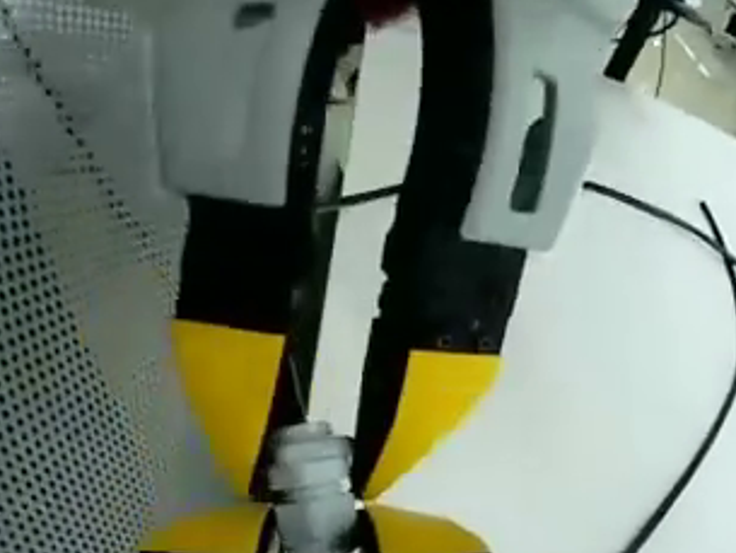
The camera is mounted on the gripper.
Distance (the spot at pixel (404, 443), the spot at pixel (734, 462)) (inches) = 12.8
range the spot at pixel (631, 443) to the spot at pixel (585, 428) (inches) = 1.4
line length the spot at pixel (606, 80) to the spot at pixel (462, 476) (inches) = 19.2
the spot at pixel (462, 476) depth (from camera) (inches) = 9.4
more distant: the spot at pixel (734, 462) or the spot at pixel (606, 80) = spot at pixel (606, 80)
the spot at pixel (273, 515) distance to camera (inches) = 3.9
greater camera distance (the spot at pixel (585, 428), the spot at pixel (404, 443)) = spot at pixel (585, 428)
